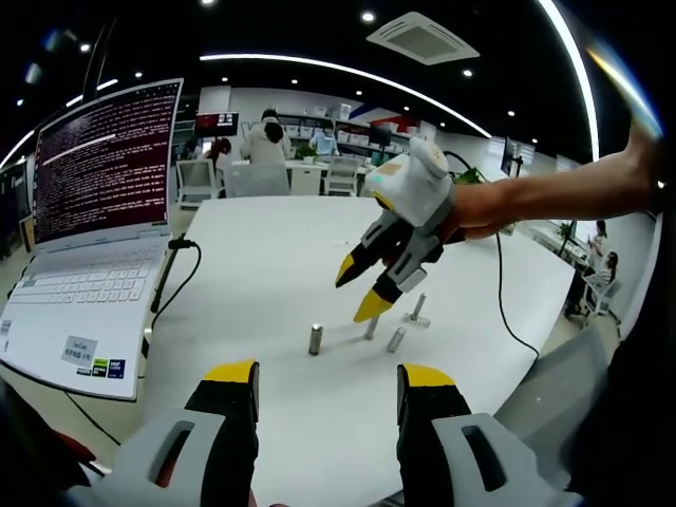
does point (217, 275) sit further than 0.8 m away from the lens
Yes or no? No
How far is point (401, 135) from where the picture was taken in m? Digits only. 5.750
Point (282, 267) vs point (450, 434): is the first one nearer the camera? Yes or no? No
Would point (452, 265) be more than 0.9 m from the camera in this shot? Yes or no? No
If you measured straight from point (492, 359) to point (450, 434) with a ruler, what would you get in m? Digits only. 0.397
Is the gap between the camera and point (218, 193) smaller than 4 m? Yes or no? Yes
